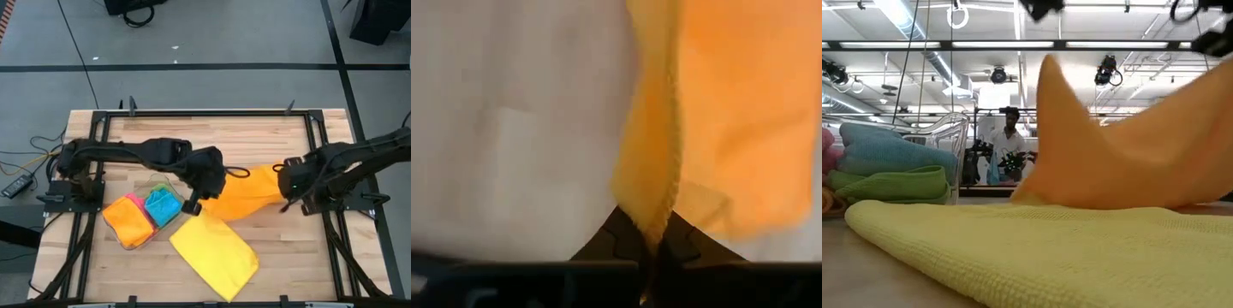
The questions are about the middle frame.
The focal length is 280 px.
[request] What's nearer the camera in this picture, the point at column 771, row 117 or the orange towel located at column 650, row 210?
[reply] the orange towel located at column 650, row 210
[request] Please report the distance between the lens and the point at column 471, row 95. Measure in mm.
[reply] 255 mm
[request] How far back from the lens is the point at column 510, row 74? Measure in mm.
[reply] 251 mm
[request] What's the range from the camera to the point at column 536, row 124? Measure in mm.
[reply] 261 mm
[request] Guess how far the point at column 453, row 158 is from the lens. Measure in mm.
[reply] 267 mm
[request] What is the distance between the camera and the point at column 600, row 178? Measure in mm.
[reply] 272 mm
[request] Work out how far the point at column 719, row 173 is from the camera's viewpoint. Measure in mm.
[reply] 265 mm
